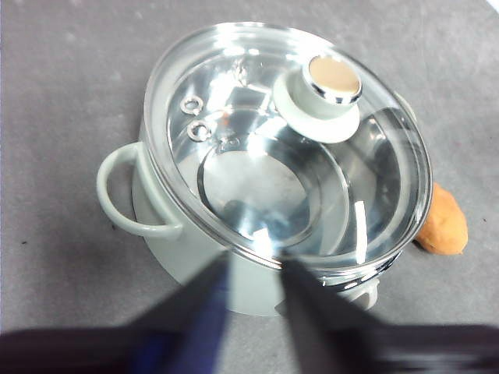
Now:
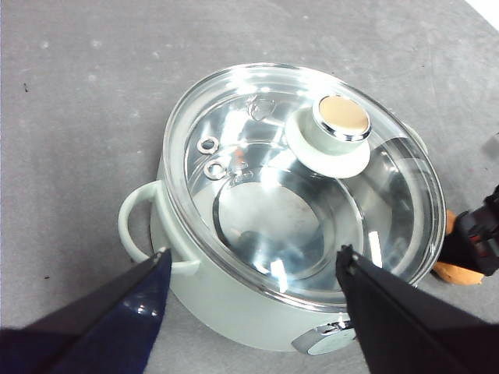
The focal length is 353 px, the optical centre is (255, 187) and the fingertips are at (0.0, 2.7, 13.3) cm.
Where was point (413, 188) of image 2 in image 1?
[401, 157]
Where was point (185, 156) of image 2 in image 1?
[168, 117]
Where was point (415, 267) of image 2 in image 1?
[401, 233]
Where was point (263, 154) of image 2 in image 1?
[251, 121]
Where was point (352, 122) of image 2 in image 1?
[342, 85]
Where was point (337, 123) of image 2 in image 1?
[328, 85]
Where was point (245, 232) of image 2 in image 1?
[231, 201]
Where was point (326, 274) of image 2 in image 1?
[312, 242]
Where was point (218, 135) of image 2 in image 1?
[204, 99]
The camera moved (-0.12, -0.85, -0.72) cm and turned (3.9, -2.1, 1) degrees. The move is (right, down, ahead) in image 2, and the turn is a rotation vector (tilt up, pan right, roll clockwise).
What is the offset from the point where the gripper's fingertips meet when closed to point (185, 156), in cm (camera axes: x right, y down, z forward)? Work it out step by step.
Match in image 1: (168, 117)
Lens distortion: small
Corrected for the turn = (168, 117) rotated by (-3.9, 2.1, -1) degrees = (182, 144)
Parallax in y = 144 - 156 = -12 px
Pixels from centre = 144 - 187 = -43 px
Depth = (focal length × move down - pixels from centre × move ahead) / parallax = (353 × (-0.85) - (-43) × (-0.72)) / (-12) = (-300.05 - 30.96) / (-12) = -331.01 / (-12) = 27.6 cm
Right of the camera = (x - centre x) × depth / focal length = (185 - 255) × 27.6 / 353 = -5.5 cm
Down from the camera = (y - centre y) × depth / focal length = (156 - 187) × 27.6 / 353 = -2.4 cm
Offset = (right, down, depth) - fingertips = (-5.5, -2.4, 27.6) - (0.0, 2.7, 13.3) = (-5.5, -5.1, 14.3) cm
If I closed now, would that point be between the fingertips? no
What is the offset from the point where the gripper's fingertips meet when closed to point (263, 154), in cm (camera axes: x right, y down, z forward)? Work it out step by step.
Match in image 1: (251, 121)
Lens distortion: small
Corrected for the turn = (251, 121) rotated by (-3.9, 2.1, -1) degrees = (263, 146)
Parallax in y = 146 - 154 = -8 px, too small to triangulate
Depth by eye ≈ 38.9 cm
Right of the camera = (x - centre x) × depth / focal length = (263 - 255) × 38.9 / 353 = 0.9 cm
Down from the camera = (y - centre y) × depth / focal length = (154 - 187) × 38.9 / 353 = -3.6 cm
Offset = (right, down, depth) - fingertips = (0.9, -3.6, 38.9) - (0.0, 2.7, 13.3) = (0.9, -6.3, 25.6) cm
If I closed now, would that point be between the fingertips? no
